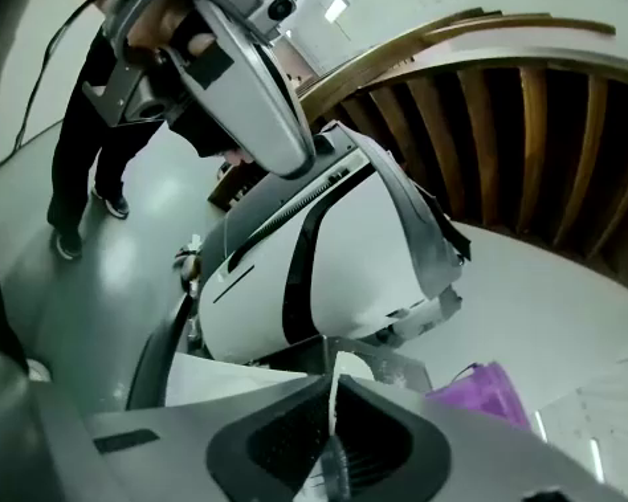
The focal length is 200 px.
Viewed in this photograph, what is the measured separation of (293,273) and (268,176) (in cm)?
44.1

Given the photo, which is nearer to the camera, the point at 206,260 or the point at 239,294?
the point at 239,294

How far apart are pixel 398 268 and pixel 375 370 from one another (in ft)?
0.751

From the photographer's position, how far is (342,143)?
22.08 inches

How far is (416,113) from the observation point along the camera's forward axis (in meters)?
1.115

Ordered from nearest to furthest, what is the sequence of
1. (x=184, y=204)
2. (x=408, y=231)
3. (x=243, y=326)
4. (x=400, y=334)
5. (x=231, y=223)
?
(x=408, y=231) → (x=243, y=326) → (x=231, y=223) → (x=400, y=334) → (x=184, y=204)

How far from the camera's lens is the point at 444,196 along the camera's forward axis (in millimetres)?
1514

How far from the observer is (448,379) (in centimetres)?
110.6

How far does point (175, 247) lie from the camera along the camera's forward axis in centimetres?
103.8

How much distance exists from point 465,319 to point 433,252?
4.165 ft

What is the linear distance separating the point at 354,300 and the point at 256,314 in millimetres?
275

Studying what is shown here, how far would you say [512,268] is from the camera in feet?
3.506

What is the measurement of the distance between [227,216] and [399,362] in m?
0.810

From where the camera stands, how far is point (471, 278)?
1.274m

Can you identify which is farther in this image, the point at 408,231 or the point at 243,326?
the point at 243,326

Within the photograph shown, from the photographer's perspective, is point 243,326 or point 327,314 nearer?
point 327,314

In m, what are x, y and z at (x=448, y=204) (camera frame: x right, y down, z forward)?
(1.146, -0.435, 1.503)

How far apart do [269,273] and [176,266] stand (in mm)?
748

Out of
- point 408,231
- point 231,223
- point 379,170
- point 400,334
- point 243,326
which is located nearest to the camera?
point 408,231

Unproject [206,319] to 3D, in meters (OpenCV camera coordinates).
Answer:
(-0.393, 0.236, 0.658)

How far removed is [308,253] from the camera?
50.4 centimetres

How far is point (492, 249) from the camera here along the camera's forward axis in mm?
1223

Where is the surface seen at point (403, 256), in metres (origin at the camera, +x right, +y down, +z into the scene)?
(0.192, 0.008, 0.405)
